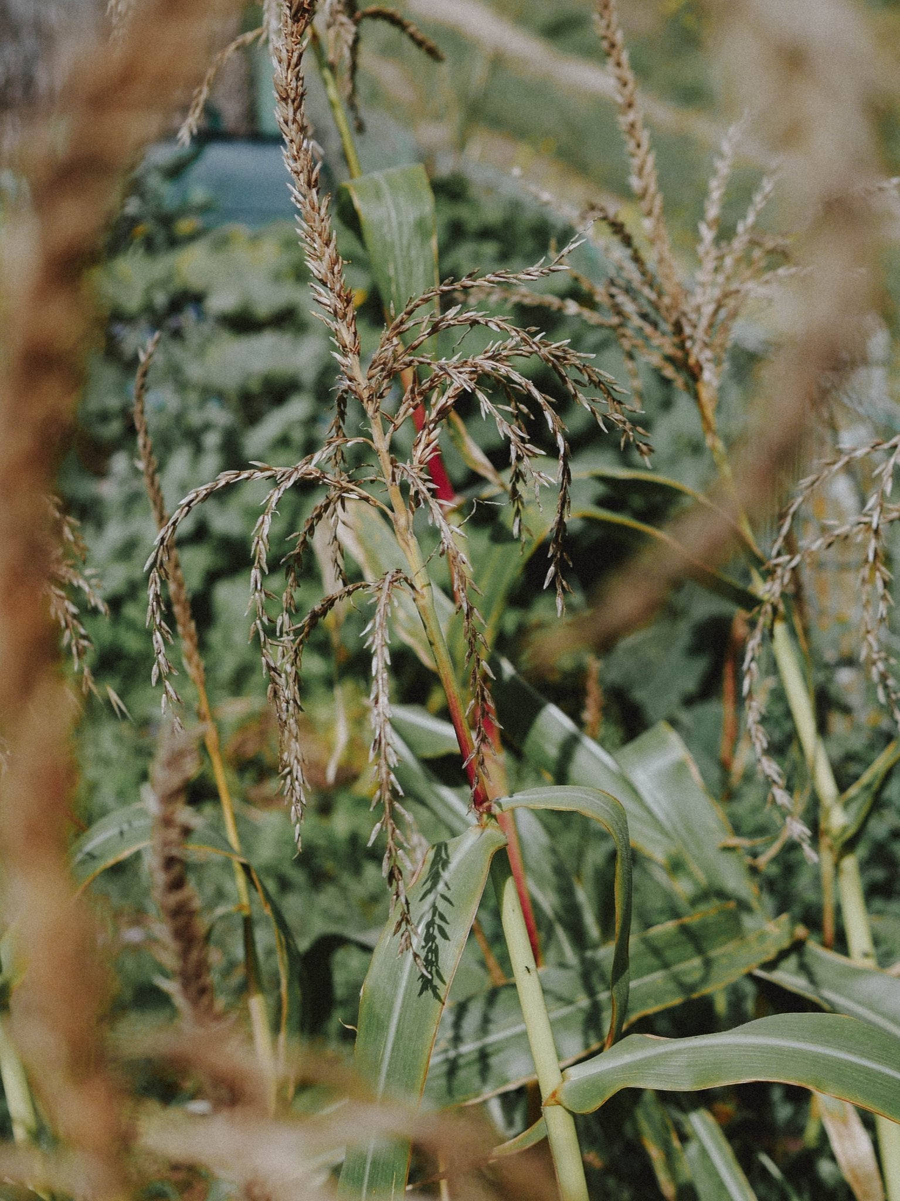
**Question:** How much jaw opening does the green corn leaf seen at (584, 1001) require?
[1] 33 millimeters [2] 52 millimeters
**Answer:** [2] 52 millimeters

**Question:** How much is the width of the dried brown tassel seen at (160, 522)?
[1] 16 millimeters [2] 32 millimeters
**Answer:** [1] 16 millimeters

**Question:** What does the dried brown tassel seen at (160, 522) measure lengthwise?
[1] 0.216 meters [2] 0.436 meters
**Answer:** [1] 0.216 meters

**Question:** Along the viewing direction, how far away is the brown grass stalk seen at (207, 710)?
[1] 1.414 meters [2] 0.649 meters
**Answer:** [2] 0.649 meters

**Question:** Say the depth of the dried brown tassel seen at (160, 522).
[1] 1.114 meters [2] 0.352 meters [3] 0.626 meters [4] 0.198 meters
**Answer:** [3] 0.626 meters

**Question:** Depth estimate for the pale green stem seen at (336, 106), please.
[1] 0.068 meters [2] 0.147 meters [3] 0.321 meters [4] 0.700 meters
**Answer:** [4] 0.700 meters

